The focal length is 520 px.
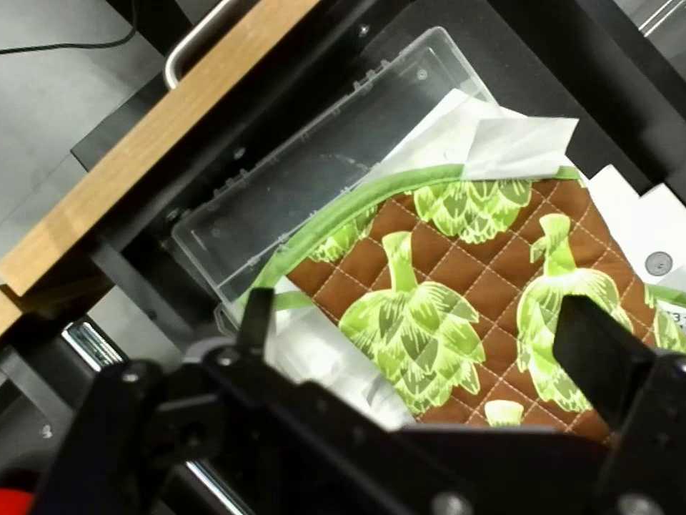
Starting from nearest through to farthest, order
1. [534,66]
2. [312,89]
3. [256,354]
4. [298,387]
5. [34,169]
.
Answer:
1. [298,387]
2. [256,354]
3. [312,89]
4. [534,66]
5. [34,169]

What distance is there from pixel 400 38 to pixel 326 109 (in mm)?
64

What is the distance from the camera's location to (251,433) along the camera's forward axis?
0.097m

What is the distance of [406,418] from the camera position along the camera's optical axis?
28.6 cm

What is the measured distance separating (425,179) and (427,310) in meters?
0.066

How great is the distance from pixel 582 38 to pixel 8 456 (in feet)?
1.419

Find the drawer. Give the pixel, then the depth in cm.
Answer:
(152, 133), 23.6 cm

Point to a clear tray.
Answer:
(301, 175)

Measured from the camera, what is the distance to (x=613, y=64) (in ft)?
0.902

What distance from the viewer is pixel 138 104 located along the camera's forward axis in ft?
3.124

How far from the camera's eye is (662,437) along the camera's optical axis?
0.288 feet

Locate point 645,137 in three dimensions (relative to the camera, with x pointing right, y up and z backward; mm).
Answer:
(168, 67, -299)

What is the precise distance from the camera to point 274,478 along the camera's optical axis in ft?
0.320

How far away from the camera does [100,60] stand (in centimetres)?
101.3

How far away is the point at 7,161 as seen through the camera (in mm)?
1033

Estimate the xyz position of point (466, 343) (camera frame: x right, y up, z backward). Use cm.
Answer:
(6.2, -4.3, -26.7)

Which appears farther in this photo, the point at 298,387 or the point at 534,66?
the point at 534,66

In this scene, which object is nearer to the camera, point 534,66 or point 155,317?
point 155,317

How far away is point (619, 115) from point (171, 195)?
0.253 meters
